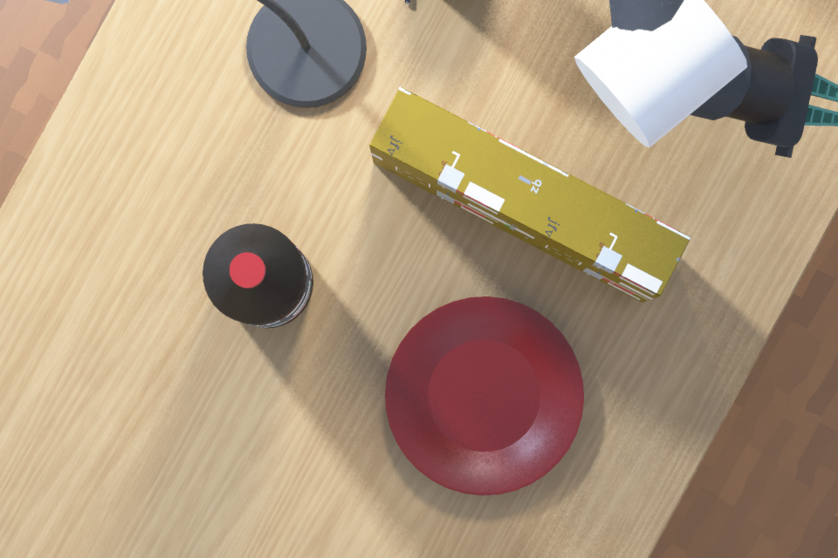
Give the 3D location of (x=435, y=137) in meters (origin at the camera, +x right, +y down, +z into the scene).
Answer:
(0.014, -0.126, 2.467)

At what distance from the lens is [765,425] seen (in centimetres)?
347.6

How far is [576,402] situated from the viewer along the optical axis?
104.30 inches

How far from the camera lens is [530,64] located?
105.54 inches

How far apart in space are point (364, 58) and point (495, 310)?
0.892 feet

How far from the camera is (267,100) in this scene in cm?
268.0

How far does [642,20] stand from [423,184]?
1.375 feet

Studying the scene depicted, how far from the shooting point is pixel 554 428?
2.655 metres

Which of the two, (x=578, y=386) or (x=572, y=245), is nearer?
(x=572, y=245)

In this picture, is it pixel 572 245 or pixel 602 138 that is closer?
pixel 572 245

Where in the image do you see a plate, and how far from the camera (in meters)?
(484, 396), 2.666 meters

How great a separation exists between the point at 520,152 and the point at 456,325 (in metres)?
0.255

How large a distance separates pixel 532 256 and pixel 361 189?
0.176 metres

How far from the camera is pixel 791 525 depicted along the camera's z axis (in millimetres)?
3471

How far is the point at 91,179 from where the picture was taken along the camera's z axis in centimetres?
267.8

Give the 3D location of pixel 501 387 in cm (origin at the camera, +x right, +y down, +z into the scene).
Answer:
(7.9, 10.4, 266.6)

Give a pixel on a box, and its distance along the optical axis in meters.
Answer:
(526, 197), 2.465 meters

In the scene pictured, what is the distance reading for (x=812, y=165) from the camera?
267.7 cm
